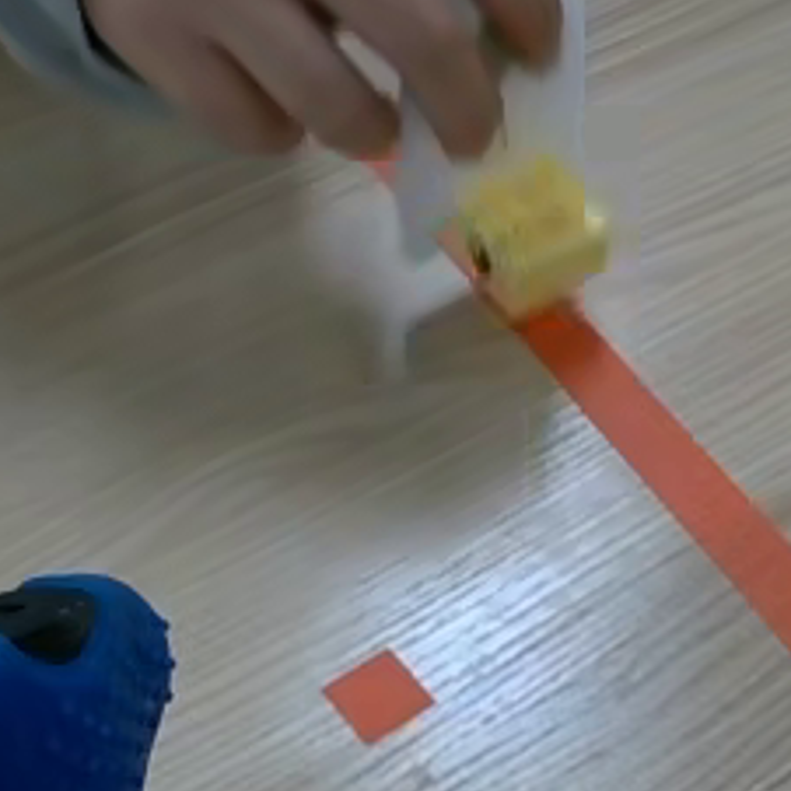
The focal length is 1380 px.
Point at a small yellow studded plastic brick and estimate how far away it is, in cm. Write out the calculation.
Position in the image: (533, 229)
Endpoints: (505, 173), (566, 296)
Apparent span = √((566 - 505)² + (296 - 173)²) = 137 px
True span ≈ 3.8 cm
Depth = focal length · true span / apparent span = 1380 · 3.8 / 137 = 38.3 cm
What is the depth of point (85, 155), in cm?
43.1
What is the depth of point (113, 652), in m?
0.11
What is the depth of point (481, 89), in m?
0.32
